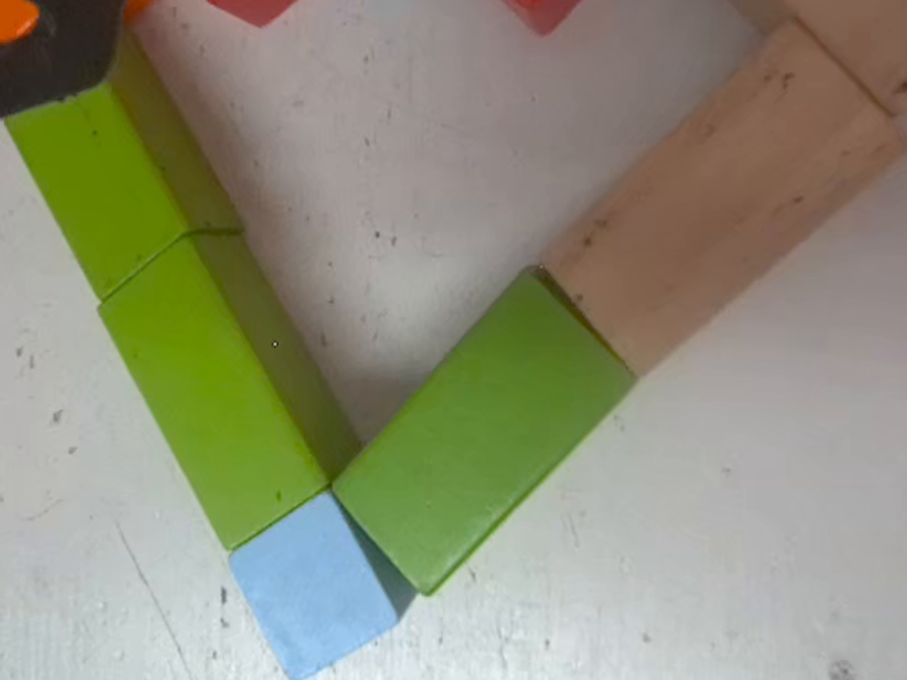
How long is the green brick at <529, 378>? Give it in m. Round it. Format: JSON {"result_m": 0.06}
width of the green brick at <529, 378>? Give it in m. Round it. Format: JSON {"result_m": 0.03}
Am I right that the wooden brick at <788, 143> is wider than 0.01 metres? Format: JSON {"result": true}
